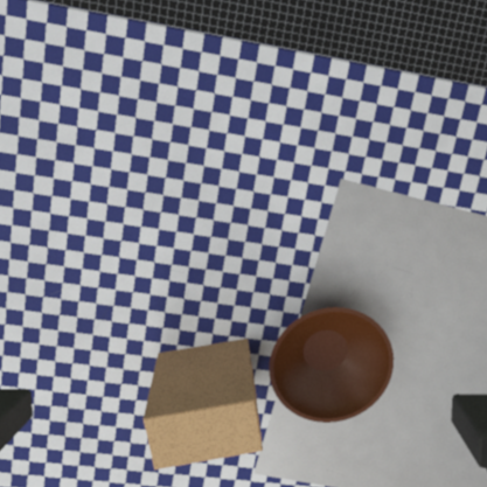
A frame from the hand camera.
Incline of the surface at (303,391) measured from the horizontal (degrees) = 44
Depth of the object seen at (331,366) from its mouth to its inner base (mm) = 25
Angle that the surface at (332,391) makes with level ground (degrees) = 42
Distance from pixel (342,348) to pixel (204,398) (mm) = 127
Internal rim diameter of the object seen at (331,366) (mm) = 85
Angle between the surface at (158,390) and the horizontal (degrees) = 90
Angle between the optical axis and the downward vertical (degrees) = 16
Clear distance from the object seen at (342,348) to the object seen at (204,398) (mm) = 12
